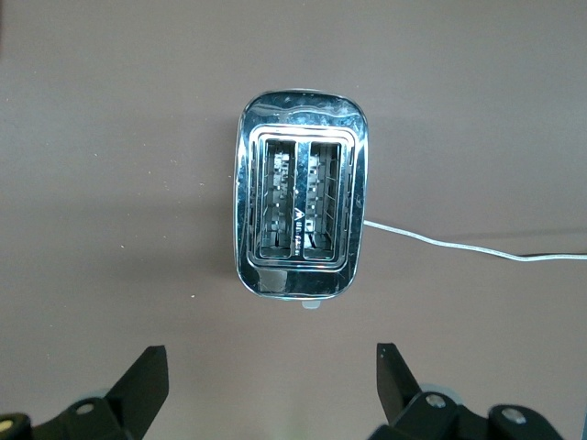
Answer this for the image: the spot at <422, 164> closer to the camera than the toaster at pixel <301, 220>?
No
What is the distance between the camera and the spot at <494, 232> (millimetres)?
About 621 millimetres
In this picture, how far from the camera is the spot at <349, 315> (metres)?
About 0.637 metres
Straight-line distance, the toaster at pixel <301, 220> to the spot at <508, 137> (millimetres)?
About 417 millimetres
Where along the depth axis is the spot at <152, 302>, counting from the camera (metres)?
About 0.618 metres
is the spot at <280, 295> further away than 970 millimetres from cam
No
